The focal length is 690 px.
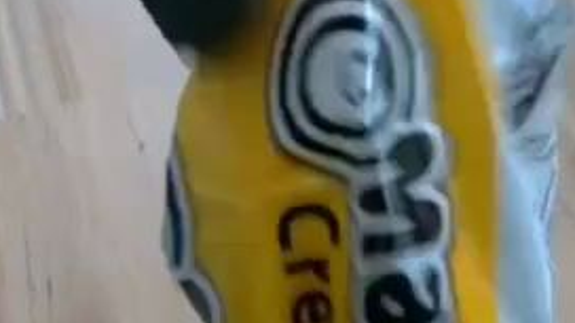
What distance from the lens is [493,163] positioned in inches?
2.35

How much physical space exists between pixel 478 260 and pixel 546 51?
0.02 metres

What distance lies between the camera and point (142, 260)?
245mm

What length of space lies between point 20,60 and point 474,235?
0.26 metres

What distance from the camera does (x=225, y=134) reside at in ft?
0.20

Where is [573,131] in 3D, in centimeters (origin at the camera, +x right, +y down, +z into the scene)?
(11.3, -1.2, 26.6)

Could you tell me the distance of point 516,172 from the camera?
61mm

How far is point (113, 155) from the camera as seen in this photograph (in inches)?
10.36

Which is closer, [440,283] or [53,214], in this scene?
[440,283]

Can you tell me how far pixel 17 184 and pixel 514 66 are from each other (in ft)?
0.76

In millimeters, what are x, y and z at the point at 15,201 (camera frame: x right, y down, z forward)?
(-100, 15, 255)

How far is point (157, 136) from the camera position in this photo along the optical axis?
0.27m

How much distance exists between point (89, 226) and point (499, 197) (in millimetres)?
212

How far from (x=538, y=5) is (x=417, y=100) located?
0.66 inches

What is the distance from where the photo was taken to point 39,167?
0.26 m

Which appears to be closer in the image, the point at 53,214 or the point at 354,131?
the point at 354,131

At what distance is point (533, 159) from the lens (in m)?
0.06

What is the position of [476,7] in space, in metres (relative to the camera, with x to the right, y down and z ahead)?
(0.016, -0.013, 0.059)

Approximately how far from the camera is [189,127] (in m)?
0.06
